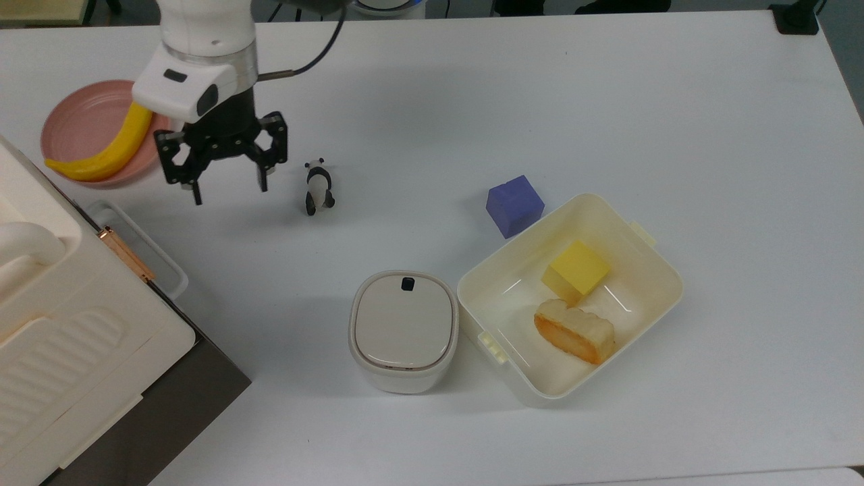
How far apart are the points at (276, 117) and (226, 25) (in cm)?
16.1
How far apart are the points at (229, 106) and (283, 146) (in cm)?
11.0
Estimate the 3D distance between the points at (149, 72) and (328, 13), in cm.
18.2
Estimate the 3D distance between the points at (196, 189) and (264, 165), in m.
0.083
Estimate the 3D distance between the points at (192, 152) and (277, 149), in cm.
9.4
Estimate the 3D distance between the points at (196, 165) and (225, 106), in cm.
10.1
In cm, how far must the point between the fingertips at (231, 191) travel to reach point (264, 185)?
4.2
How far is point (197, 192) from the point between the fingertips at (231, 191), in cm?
4.7
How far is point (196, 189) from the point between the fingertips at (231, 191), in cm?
4.9
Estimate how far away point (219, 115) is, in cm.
61.4
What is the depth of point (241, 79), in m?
0.590
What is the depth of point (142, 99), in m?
0.549
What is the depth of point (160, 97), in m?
0.544
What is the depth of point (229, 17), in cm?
53.8
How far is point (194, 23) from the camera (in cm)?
53.0
